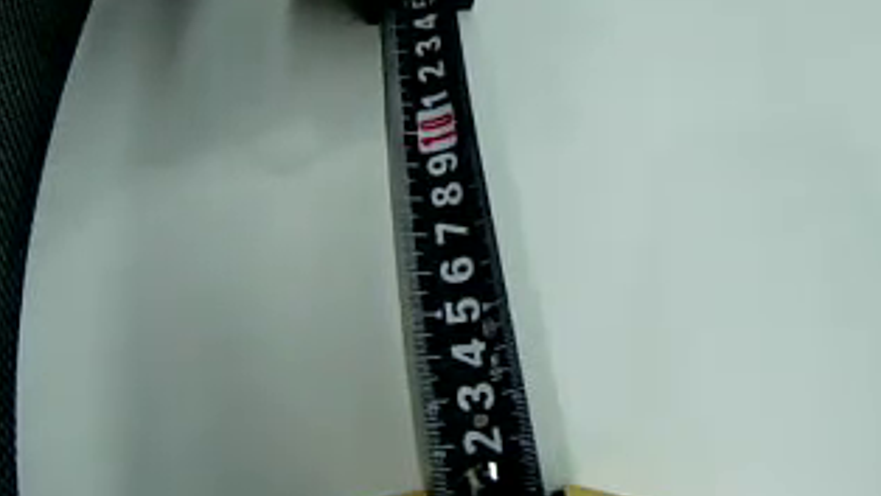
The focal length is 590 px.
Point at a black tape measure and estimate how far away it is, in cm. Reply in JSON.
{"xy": [486, 494], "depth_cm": 11.3}
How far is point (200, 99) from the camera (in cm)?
18.1
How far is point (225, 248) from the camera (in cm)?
15.8
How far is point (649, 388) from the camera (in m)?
0.14
